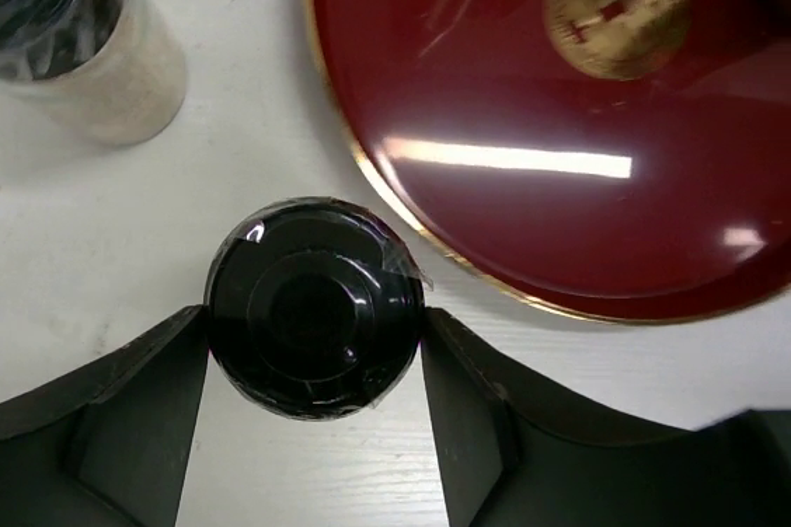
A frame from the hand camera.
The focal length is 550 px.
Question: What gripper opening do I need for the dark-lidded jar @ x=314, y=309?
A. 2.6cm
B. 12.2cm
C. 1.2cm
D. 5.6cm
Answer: D.

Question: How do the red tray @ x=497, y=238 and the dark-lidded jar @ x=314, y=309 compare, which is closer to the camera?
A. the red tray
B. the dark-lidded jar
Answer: B.

